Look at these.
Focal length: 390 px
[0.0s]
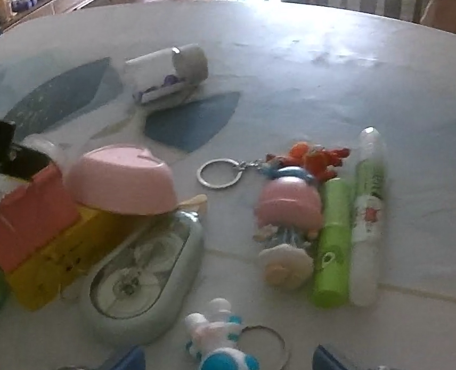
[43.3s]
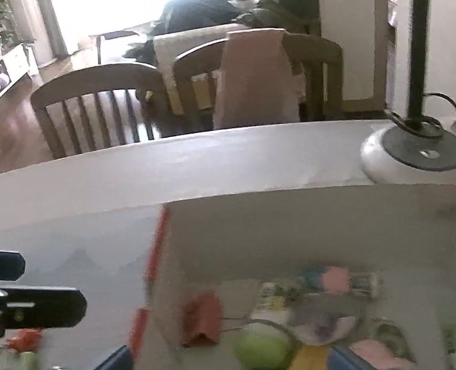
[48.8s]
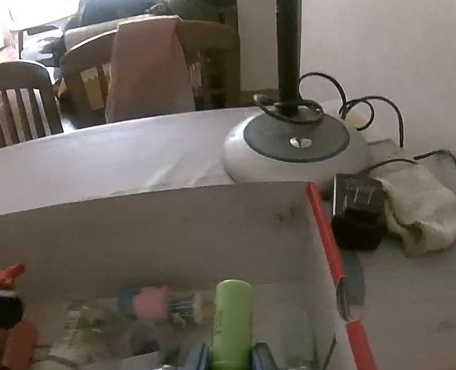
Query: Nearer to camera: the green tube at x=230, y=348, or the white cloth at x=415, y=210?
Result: green tube
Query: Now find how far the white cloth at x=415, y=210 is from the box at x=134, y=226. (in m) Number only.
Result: 0.263
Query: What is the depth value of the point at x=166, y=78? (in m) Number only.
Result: 0.935
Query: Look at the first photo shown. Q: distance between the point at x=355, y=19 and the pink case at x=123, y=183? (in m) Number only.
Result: 0.373
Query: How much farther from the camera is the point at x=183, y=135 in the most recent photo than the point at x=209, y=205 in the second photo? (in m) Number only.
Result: 0.184
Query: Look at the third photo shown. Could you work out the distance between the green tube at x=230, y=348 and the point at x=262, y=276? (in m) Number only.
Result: 0.197
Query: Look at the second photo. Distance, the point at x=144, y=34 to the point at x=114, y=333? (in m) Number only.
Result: 2.652
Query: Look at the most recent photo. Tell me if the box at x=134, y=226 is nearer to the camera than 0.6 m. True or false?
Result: True.
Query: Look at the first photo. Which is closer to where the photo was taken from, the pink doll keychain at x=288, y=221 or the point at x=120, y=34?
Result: pink doll keychain at x=288, y=221
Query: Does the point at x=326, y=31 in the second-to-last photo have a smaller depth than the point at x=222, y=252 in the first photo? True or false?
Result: False.
